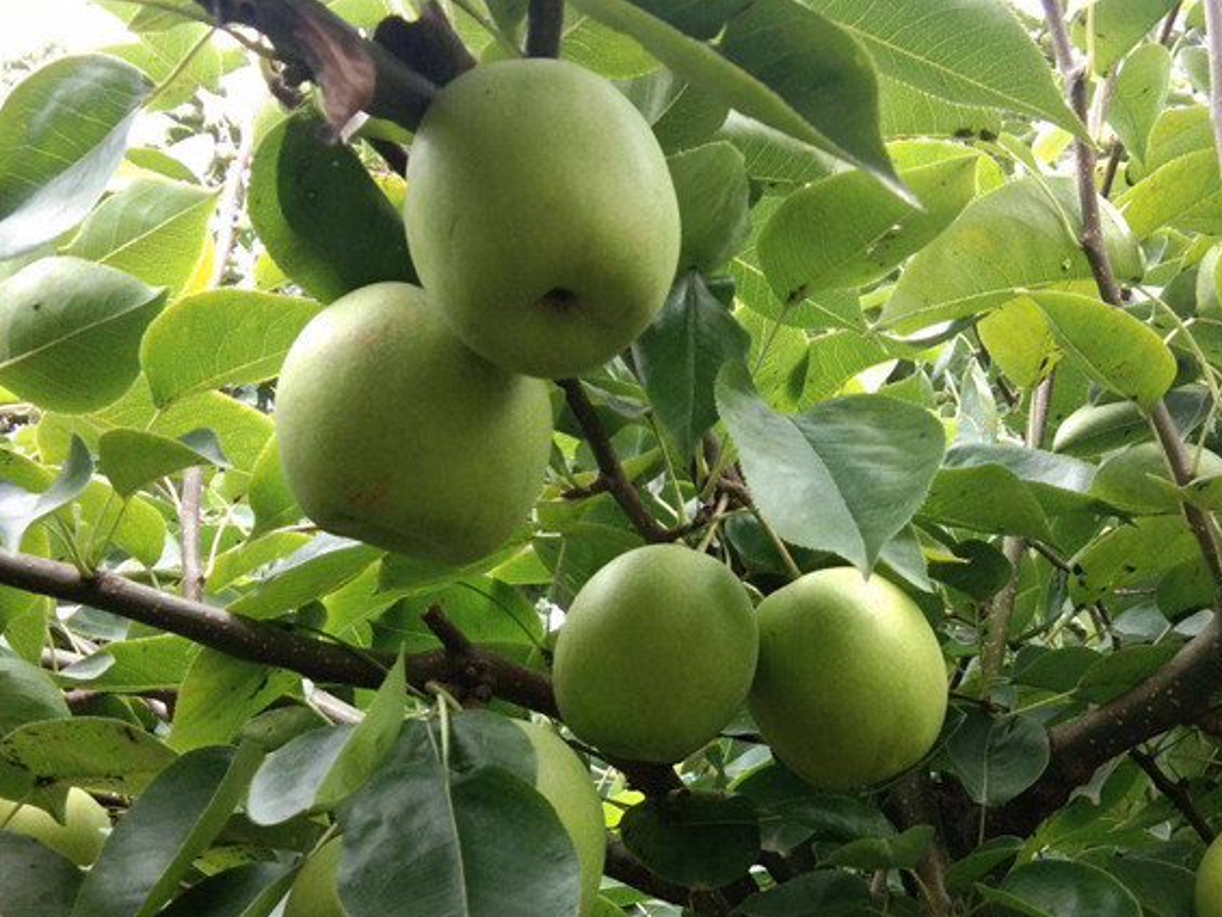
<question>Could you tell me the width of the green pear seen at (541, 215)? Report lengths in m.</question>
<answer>0.081 m.</answer>
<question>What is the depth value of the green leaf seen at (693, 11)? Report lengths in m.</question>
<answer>0.525 m.</answer>
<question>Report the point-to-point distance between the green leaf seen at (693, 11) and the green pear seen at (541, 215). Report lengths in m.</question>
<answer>0.062 m.</answer>
